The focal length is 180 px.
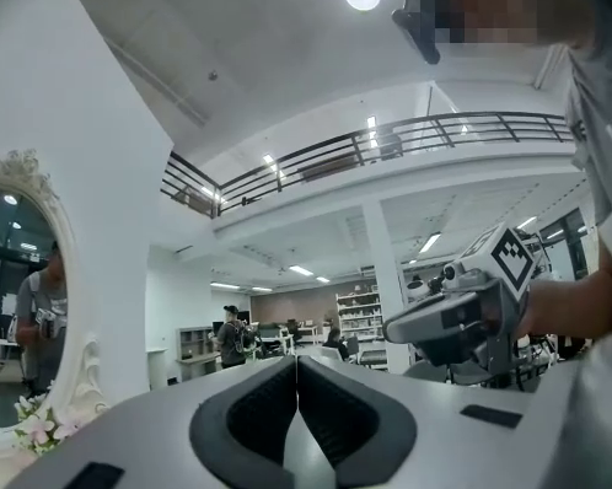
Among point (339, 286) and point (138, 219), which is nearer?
point (138, 219)

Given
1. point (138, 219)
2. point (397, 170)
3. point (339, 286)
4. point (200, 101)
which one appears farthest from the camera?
point (339, 286)

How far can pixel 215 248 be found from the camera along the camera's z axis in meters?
2.880

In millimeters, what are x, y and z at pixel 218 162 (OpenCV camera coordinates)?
(-2205, -2126, 4304)

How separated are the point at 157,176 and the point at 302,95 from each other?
373.0 centimetres

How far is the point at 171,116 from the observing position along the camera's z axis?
10.970 ft

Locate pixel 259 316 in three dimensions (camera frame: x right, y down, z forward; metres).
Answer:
(-1.403, 2.187, 5.275)

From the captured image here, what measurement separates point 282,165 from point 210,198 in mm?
1354

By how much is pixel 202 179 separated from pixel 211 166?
1657 millimetres

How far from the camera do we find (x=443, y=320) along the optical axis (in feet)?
0.526

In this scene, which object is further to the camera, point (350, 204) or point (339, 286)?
point (339, 286)

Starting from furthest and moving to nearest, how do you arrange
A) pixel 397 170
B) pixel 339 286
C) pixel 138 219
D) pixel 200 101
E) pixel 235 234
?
pixel 339 286, pixel 200 101, pixel 235 234, pixel 397 170, pixel 138 219

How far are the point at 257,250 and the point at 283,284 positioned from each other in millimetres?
1824

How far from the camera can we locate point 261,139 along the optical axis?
13.556ft

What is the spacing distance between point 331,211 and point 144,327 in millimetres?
2075

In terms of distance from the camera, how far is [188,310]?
10.334ft

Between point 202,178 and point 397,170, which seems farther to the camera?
point 202,178

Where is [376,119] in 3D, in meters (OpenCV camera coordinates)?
(1.788, -3.175, 4.157)

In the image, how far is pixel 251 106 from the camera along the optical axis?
3391 millimetres

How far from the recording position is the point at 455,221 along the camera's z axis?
3111 mm

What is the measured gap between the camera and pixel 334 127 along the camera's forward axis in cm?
410.0

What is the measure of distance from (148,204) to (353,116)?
16.086 ft

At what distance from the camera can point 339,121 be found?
13.363 ft
